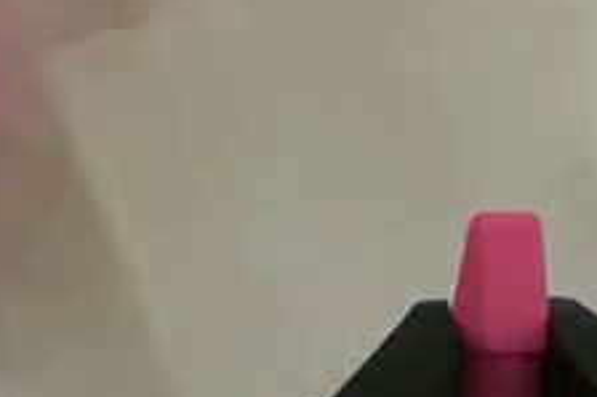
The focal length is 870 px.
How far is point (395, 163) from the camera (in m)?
0.251
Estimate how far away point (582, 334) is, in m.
0.097
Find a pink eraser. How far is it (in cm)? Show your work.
Position in the image: (502, 267)
Endpoints: (457, 325), (547, 325)
Size in the image = 547 - 457 = 90 px
Actual size: about 1.0 cm
Distance = focal length * actual size / size in the image = 870 * 1.0 / 90 = 9.7 cm
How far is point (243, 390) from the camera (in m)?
0.253
